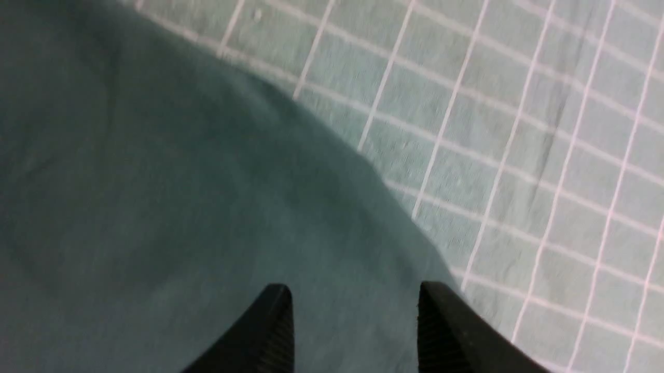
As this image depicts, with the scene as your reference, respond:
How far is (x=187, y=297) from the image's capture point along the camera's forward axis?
0.26 metres

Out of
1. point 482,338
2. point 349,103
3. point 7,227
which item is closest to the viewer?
point 482,338

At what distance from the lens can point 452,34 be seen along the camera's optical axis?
305 mm

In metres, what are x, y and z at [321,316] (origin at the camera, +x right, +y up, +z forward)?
(-0.012, -0.071, 0.277)

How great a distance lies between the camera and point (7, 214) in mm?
229

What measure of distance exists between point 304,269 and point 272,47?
5.06 inches

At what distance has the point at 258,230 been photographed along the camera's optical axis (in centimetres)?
26.6

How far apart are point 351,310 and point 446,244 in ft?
0.24

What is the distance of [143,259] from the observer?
0.25 meters

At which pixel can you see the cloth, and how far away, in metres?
(155, 181), 0.249 metres

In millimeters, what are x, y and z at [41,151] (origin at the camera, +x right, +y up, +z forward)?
(-148, 22, 233)

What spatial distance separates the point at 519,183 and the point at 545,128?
44 mm

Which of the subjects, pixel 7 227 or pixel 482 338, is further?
pixel 7 227

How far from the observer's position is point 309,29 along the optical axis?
27.6cm

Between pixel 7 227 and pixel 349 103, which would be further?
pixel 349 103

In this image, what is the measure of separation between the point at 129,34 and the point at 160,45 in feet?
0.05

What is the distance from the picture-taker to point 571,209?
0.33 meters

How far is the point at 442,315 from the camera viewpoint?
95 mm
